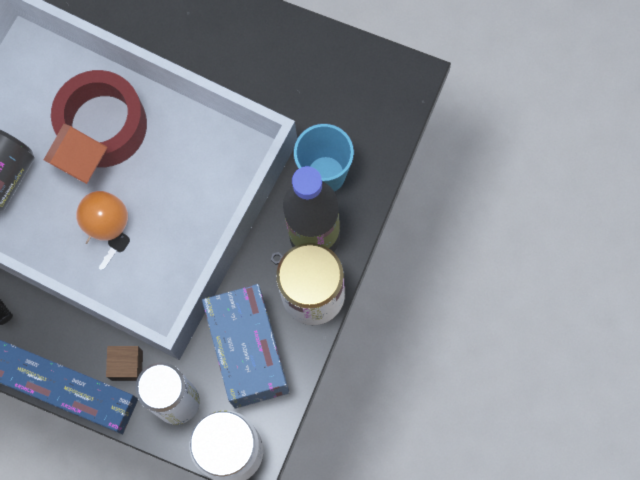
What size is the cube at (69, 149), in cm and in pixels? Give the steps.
True size ~ 5.4 cm
Edges: (54, 141), (96, 165)
Size in pixels = sqrt((96 - 54)**2 + (165 - 141)**2) = 48 px
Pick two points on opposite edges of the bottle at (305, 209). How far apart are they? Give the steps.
True size ~ 5.9 cm
Edges: (283, 209), (338, 209)
Size in pixels = 338 - 283 = 55 px
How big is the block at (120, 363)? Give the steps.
True size ~ 4.0 cm
Edges: (107, 363), (142, 363)
Size in pixels = 142 - 107 = 35 px
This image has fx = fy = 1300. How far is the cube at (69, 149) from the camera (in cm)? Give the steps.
Depth = focal length * true size / size in pixels = 1300 * 5.4 / 48 = 146.3 cm
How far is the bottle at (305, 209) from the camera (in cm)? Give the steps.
Depth = focal length * true size / size in pixels = 1300 * 5.9 / 55 = 139.5 cm
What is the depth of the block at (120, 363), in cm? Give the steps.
Depth = focal length * true size / size in pixels = 1300 * 4.0 / 35 = 148.6 cm
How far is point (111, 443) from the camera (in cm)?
211.4
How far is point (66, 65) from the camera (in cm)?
160.7
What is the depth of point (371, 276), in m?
2.168
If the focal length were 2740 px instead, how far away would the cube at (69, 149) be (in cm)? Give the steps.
Depth = focal length * true size / size in pixels = 2740 * 5.4 / 48 = 308.3 cm
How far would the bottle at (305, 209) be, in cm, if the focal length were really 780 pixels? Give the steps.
Depth = focal length * true size / size in pixels = 780 * 5.9 / 55 = 83.7 cm
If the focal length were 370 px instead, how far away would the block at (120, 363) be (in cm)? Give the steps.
Depth = focal length * true size / size in pixels = 370 * 4.0 / 35 = 42.3 cm
